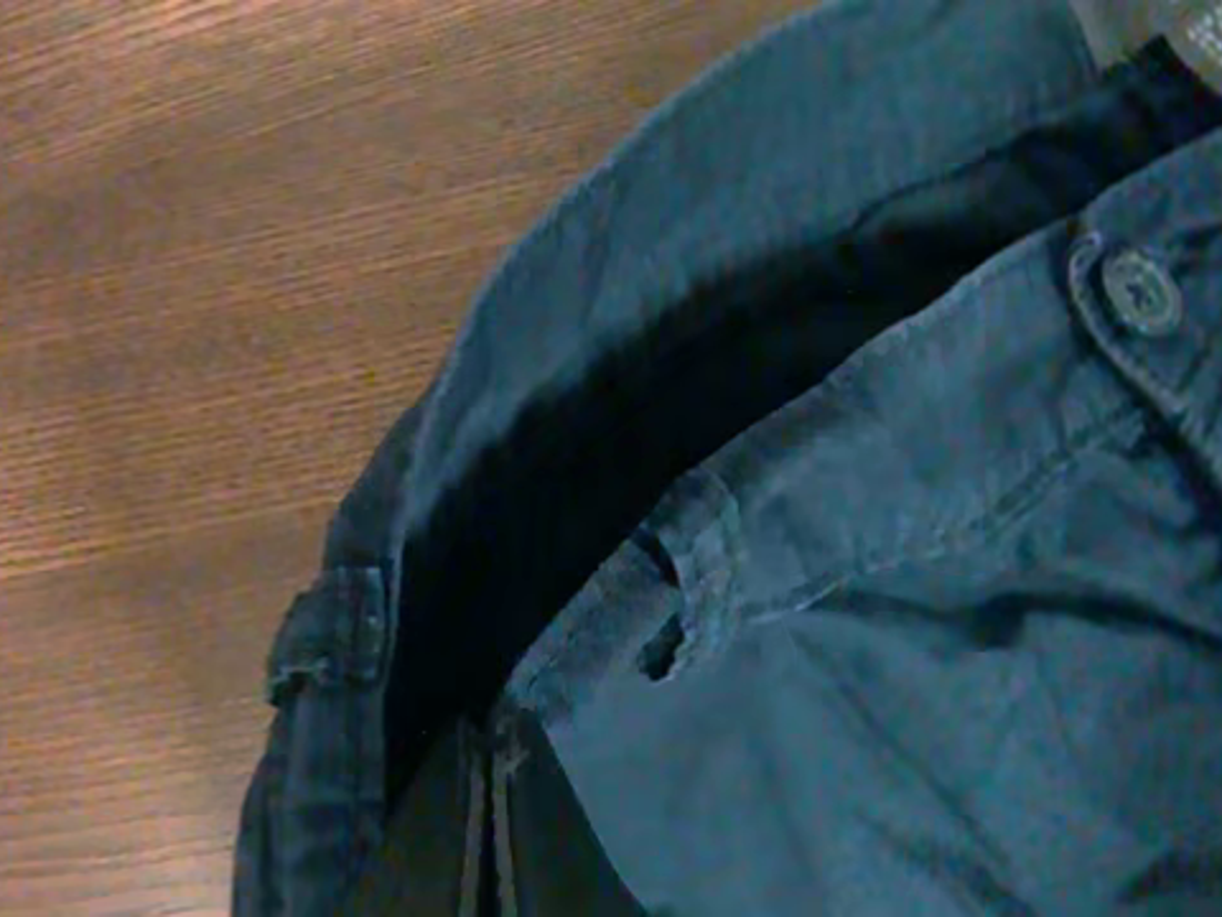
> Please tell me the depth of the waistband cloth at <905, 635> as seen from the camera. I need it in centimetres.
~18.2 centimetres
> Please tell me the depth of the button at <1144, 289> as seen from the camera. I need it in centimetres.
~17.4 centimetres
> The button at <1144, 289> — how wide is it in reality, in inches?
~0.6 inches
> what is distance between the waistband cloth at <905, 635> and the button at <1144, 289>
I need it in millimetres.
~89 millimetres
